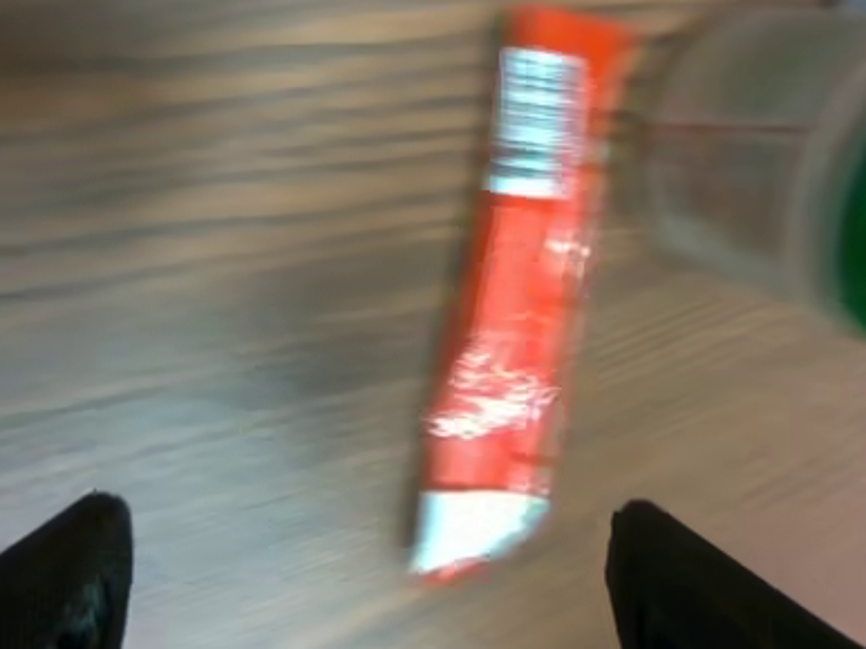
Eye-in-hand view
Please estimate how far the red packet @ (495, 417) lies ahead of the gripper tips along its pointing axis. Give it in centimeters. A rough figure will do.
Answer:
Moving straight along its axis, the tool tip reaches the level of the red packet @ (495, 417) after 9 centimetres.
How far must the end effector travel sideways and vertically to aim directly at the white label @ (540, 83)? Give it in centimeters. A rough figure will do.
Answer:
The horizontal and vertical correction to target the white label @ (540, 83) is 4 centimetres right and 4 centimetres up.
Give the along-axis distance from the fingertip plane to the white label @ (540, 83). Give it in centimeters. A rough figure will do.
Answer:
For the fingertips to be even with the white label @ (540, 83), the arm must advance 10 centimetres.
What is the lateral distance, with direction, from the gripper tips to the red packet @ (495, 417)? Give it in centimeters. A rough figure will do.
Answer:
Laterally, the red packet @ (495, 417) lies away from the gripper tips by 3 centimetres right.
